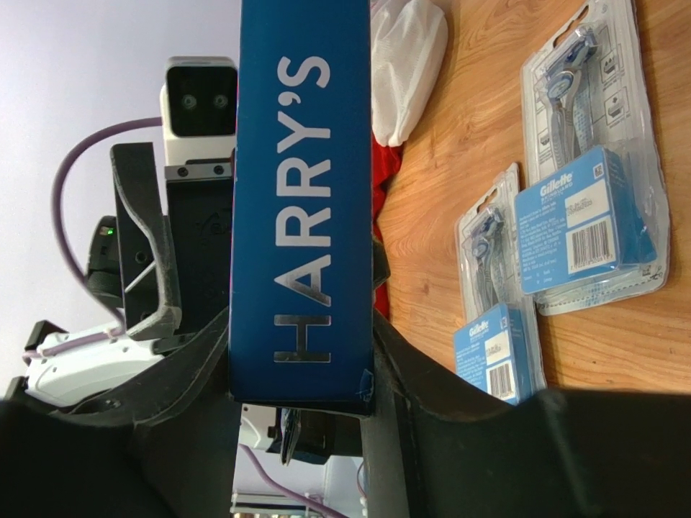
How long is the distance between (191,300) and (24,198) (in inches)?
30.60

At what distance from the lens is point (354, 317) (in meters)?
0.107

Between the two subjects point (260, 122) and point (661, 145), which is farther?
point (661, 145)

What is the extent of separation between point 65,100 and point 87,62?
0.082 metres

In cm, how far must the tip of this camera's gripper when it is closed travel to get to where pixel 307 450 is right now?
46.1

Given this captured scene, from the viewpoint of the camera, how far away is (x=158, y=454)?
57mm

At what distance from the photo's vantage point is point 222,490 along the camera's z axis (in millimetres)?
100

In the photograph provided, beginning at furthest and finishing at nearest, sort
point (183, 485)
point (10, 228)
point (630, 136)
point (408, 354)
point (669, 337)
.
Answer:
point (10, 228) → point (630, 136) → point (669, 337) → point (408, 354) → point (183, 485)

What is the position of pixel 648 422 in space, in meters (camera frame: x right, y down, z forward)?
(0.021, 0.012, 0.035)

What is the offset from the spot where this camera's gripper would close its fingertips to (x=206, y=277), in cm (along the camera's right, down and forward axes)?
(-5.7, -0.7, 8.8)

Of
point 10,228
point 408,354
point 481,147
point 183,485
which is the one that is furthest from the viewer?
point 10,228

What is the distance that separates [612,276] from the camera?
25.5cm

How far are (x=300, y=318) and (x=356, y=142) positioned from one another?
0.043 metres

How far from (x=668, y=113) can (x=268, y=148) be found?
0.230m

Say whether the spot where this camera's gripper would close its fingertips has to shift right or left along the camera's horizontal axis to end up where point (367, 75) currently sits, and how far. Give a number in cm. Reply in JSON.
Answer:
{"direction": "right", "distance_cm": 2.1}

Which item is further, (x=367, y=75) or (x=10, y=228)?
(x=10, y=228)

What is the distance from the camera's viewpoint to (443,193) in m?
0.513

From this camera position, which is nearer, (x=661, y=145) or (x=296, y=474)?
(x=661, y=145)

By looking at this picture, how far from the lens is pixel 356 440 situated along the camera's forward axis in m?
0.601

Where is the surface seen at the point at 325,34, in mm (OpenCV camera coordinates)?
(-5, -54, 111)

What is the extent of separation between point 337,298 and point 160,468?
5.7 cm

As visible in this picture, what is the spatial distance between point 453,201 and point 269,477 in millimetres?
636

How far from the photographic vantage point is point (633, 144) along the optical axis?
0.260m

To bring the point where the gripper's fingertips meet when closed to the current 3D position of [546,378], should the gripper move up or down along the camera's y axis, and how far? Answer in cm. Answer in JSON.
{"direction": "down", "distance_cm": 6.1}

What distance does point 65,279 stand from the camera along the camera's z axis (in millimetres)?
815

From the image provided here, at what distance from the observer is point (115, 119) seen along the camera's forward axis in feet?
2.730

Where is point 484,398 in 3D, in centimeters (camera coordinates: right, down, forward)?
(2.2, 2.3, 7.8)
